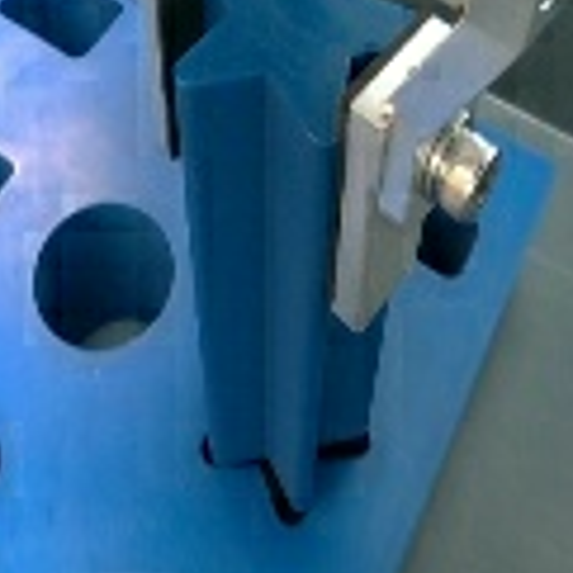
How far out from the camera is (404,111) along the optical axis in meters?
0.105

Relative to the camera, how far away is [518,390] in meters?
0.277

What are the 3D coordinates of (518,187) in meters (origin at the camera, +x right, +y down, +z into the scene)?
(0.078, -0.025, 0.255)

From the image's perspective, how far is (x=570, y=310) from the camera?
0.968 feet

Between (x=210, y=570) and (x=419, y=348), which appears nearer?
(x=210, y=570)

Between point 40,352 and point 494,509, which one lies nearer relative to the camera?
point 40,352

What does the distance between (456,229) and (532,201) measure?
0.026 m

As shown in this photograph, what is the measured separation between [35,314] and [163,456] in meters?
0.054

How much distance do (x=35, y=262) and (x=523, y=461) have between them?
0.174 m

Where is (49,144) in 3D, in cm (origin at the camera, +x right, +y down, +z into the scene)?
(-8.1, -3.6, 25.0)

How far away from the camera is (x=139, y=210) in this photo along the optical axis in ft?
0.788

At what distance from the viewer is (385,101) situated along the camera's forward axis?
10.6cm

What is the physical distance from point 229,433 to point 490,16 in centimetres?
10.2

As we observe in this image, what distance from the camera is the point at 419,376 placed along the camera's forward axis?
0.218m

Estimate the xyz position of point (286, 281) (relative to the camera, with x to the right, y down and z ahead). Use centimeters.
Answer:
(0.0, -0.1, 13.8)

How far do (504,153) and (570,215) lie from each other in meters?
0.068

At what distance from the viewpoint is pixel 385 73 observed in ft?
0.355

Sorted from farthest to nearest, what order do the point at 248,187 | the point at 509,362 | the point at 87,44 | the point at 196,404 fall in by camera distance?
the point at 87,44 > the point at 509,362 > the point at 196,404 > the point at 248,187

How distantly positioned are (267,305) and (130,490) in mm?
72

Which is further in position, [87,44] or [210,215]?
[87,44]

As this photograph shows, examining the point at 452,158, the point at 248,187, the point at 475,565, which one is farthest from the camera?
the point at 475,565

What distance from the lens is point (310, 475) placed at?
17.3cm

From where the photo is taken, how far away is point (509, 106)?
13.53 inches
